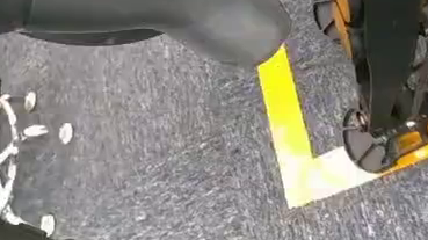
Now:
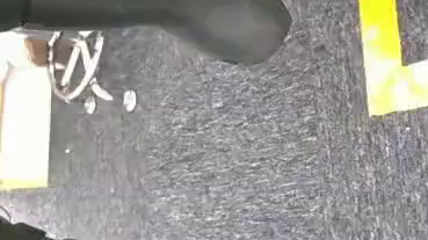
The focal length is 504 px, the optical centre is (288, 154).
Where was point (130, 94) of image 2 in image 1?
[48, 219]
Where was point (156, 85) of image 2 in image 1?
[75, 206]
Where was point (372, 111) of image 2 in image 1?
[292, 204]
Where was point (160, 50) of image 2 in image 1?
[78, 170]
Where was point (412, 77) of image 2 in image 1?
[323, 167]
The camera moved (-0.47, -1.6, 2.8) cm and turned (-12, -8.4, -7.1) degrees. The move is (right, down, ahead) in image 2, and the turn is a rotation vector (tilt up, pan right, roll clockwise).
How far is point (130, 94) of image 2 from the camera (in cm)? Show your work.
Same point in image 1: (48, 219)
Lens distortion: small
Corrected for the turn = (48, 219) rotated by (12, 8.4, 7.1) degrees = (134, 88)
Shift in y = 88 - 94 = -6 px, too small to triangulate
Depth ≈ 120.5 cm
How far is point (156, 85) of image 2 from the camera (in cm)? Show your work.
Same point in image 1: (75, 206)
Lens distortion: small
Corrected for the turn = (75, 206) rotated by (12, 8.4, 7.1) degrees = (159, 79)
Shift in y = 79 - 85 = -6 px, too small to triangulate
Depth ≈ 113.1 cm
